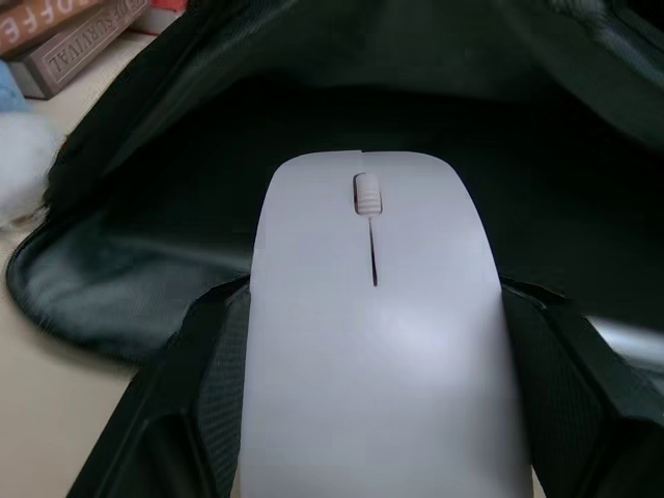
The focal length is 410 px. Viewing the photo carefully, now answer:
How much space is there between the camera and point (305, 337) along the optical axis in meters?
0.082

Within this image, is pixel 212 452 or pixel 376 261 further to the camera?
pixel 376 261

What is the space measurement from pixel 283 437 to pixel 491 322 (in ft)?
0.153

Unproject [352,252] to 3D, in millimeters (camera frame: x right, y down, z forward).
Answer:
(5, 1, 93)

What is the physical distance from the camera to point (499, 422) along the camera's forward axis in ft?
0.242

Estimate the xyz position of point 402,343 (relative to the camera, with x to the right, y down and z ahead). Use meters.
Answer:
(0.014, 0.019, 0.081)

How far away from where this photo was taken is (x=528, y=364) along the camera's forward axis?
7.5 centimetres

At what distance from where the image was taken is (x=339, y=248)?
93 mm

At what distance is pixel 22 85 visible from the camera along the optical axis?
12.52 inches

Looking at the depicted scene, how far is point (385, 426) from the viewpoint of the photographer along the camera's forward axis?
0.074 m

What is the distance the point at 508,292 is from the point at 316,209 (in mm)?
48

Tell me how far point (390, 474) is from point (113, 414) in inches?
1.83

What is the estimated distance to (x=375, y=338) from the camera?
8.1cm

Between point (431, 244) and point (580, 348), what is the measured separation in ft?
0.123

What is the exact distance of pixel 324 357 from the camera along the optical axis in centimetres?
8.0

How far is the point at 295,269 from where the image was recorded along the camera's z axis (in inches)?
3.59

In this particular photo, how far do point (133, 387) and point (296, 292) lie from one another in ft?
0.118

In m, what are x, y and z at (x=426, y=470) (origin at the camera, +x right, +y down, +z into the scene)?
(0.017, 0.039, 0.071)

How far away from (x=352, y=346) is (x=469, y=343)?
0.91 inches
